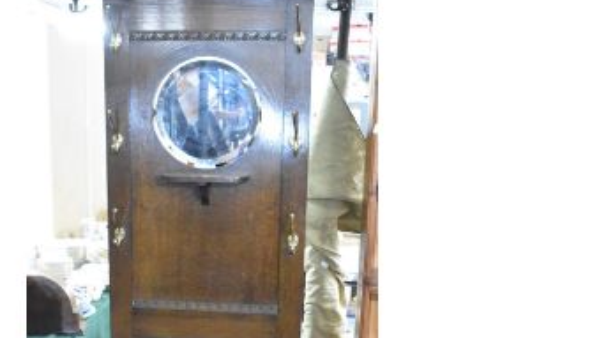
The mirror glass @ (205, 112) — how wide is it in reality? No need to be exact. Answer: I'd put it at 0.3 meters.
